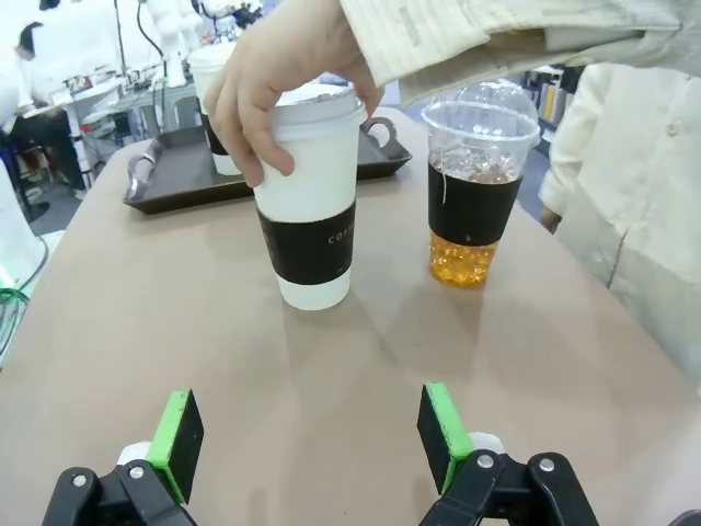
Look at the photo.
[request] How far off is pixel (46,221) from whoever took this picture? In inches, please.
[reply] 88.4 in
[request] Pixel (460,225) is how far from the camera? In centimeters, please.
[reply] 30.1 cm
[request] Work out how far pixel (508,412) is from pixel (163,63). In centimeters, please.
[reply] 232.2 cm
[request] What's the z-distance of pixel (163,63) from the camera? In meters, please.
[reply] 1.817 m
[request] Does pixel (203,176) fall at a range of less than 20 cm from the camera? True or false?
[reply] False
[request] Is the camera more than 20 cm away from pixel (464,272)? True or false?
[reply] True
